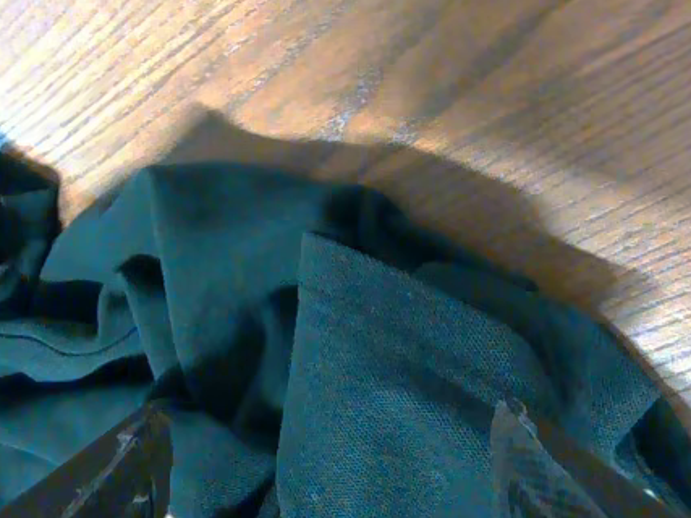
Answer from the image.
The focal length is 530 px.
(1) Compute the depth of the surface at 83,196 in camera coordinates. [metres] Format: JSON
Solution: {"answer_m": 0.237}
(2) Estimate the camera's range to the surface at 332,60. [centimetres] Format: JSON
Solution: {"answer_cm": 18.6}
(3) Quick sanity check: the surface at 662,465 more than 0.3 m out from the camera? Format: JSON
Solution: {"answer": false}
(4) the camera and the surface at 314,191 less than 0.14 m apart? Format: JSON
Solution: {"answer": false}
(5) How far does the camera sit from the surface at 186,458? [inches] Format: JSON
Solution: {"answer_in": 6.8}
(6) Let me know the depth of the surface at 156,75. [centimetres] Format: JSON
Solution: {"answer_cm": 21.4}
